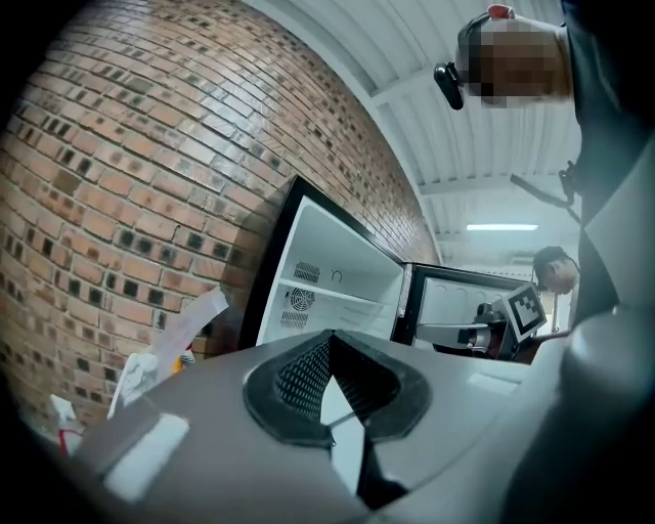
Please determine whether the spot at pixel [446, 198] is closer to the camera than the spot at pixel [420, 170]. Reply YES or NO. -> NO.
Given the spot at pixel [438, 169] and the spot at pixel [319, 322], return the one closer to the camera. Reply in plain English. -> Comparing the spot at pixel [438, 169] with the spot at pixel [319, 322], the nearer to the camera is the spot at pixel [319, 322].
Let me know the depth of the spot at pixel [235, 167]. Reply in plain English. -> Judging by eye, the spot at pixel [235, 167] is 41 cm from the camera.
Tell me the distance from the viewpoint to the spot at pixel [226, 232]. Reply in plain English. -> The camera sees the spot at pixel [226, 232] at a depth of 42 cm.
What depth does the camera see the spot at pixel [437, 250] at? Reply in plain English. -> The spot at pixel [437, 250] lies at roughly 325 cm from the camera.
